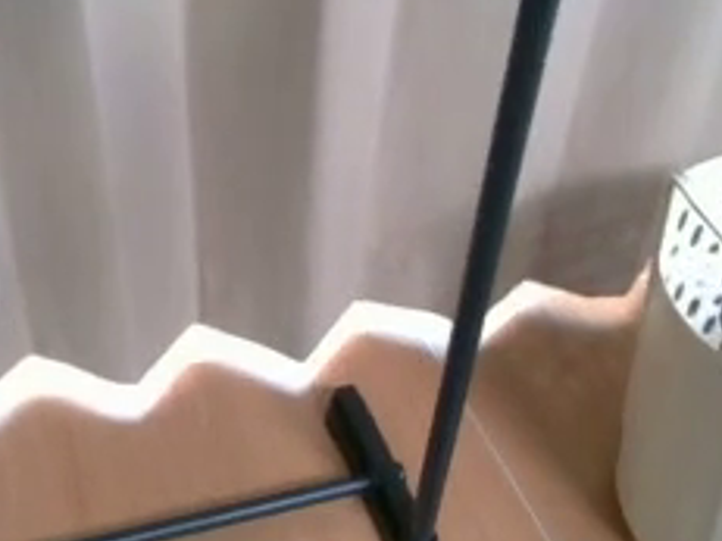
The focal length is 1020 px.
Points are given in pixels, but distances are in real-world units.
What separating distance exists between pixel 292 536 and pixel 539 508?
0.25 m

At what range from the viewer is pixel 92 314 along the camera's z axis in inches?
39.62

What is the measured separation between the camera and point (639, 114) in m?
1.10

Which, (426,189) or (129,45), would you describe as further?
(426,189)

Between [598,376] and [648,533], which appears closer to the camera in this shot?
[648,533]

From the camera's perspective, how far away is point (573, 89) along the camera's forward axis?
3.479 feet

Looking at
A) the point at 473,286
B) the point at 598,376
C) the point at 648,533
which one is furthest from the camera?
the point at 598,376

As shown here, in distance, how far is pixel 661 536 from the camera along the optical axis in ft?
3.09

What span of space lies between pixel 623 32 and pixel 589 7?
0.06 meters

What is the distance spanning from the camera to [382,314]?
3.961ft

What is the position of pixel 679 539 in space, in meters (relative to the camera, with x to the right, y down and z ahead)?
(0.283, 0.242, 0.920)

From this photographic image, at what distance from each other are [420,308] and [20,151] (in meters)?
0.51

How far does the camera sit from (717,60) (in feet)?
3.57

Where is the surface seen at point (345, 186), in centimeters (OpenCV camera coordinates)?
(-1.7, -8.4, 104.4)

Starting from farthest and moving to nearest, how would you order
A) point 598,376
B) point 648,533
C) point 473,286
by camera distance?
point 598,376 > point 648,533 > point 473,286

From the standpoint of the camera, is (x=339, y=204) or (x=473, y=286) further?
(x=339, y=204)

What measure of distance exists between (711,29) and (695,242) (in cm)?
28.4

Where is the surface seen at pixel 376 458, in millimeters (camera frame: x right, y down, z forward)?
(15, 190, 1021)

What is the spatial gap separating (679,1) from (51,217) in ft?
2.08

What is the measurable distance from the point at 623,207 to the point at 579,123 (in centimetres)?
14.0

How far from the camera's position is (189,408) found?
1.10 meters

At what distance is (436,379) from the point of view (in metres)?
1.16

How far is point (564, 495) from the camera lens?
3.442 ft
